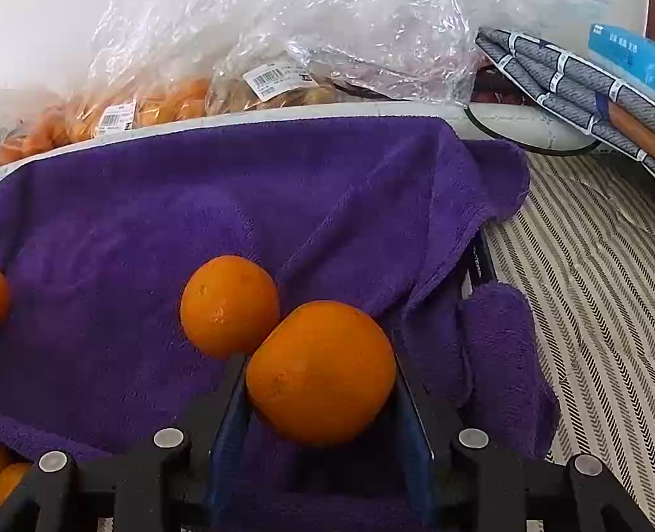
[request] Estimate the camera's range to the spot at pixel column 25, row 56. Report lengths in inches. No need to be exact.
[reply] approx. 13 inches
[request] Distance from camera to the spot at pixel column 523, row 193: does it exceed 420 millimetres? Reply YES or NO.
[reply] NO
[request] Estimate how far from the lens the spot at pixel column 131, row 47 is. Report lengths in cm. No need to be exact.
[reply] approx. 32 centimetres
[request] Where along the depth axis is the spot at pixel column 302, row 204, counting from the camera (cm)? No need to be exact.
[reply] approx. 21 centimetres
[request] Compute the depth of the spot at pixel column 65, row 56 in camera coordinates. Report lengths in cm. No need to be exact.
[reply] approx. 34 centimetres
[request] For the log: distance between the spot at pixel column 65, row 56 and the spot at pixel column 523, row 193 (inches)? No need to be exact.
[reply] approx. 19 inches
